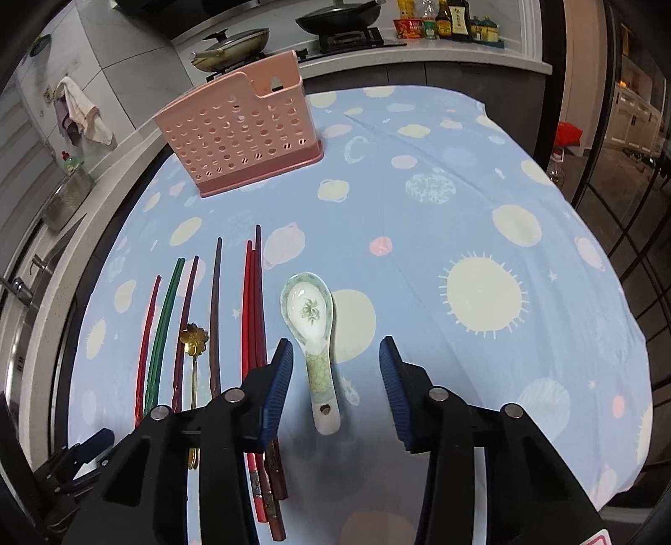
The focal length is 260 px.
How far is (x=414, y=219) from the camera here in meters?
0.21

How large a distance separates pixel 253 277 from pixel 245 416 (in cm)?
15.8

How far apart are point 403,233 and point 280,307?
0.11m

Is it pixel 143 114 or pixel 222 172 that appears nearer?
pixel 222 172

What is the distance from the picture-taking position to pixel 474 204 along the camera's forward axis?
0.687 feet

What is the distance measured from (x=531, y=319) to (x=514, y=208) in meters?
0.12

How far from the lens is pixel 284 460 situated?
13.2cm

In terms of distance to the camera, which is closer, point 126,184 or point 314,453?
point 314,453

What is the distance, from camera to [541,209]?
0.19 metres

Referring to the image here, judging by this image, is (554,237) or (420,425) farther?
(554,237)

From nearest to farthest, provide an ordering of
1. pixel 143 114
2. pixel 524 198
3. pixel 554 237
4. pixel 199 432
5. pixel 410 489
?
pixel 199 432
pixel 410 489
pixel 554 237
pixel 524 198
pixel 143 114

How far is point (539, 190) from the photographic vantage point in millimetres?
205

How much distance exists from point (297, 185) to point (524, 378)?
0.28 meters

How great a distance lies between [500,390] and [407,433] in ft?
0.33

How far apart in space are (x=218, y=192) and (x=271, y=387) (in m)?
0.31

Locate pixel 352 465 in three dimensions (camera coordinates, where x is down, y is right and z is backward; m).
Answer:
(0.108, 0.009, -0.125)

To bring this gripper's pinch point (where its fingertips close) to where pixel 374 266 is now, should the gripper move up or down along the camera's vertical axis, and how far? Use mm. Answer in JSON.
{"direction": "up", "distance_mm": 48}

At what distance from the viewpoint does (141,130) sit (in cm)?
57.1

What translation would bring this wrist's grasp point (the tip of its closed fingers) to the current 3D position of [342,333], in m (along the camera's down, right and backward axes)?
(-0.002, 0.003, -0.044)

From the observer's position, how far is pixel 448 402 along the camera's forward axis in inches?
2.79

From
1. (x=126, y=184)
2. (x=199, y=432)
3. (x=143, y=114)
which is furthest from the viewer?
(x=143, y=114)

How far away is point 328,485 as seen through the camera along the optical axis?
0.12m

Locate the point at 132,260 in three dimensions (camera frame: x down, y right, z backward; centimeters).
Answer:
(-3.0, -29.5, -28.9)

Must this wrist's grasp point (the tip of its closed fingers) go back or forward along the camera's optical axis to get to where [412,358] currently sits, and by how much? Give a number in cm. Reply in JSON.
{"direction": "forward", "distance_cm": 2.4}

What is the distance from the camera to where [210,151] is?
0.866ft

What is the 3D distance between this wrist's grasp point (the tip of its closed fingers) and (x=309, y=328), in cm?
4.7

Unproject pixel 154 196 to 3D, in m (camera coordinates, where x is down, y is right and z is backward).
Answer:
(-0.155, -0.331, -0.369)
